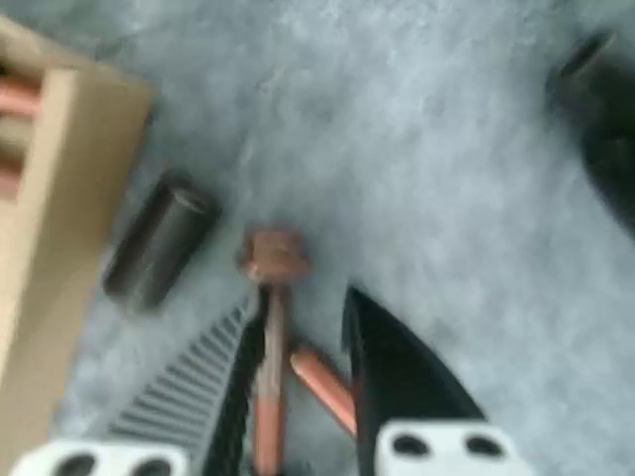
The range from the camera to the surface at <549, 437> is 139 millimetres.
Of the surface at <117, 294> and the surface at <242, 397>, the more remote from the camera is the surface at <117, 294>.
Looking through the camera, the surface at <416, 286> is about 127 millimetres away.
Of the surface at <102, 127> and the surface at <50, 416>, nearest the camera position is the surface at <102, 127>.
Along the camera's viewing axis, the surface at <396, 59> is 113 millimetres out.
